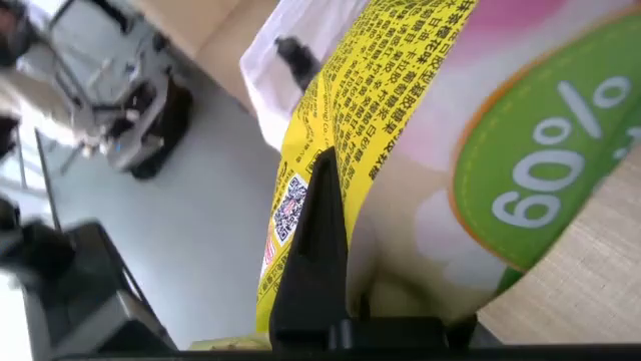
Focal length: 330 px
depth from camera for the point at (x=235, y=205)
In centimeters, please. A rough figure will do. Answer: 155 cm
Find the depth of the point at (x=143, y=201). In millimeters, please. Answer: 1863 mm
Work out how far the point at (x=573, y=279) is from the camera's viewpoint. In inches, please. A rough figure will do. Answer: 12 in
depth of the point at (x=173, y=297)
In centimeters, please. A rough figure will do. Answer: 149 cm
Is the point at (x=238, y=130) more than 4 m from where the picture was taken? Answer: No
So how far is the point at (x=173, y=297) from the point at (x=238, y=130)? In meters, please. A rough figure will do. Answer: 0.89 m
